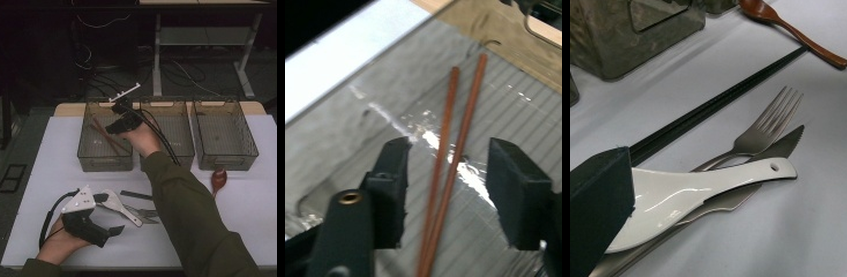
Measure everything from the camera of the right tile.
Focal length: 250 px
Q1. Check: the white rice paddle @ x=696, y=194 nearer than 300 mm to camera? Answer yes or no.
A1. Yes

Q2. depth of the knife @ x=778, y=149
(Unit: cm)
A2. Around 17.9 cm.

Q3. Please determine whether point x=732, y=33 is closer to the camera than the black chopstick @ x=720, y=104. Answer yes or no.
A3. No

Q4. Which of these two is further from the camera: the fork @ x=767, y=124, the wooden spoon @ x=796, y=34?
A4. I think the wooden spoon.

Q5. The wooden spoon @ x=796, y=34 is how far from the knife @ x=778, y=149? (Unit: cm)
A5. Looks like 18.5 cm.

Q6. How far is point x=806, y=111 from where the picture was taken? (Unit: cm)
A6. It's roughly 21.2 cm from the lens.

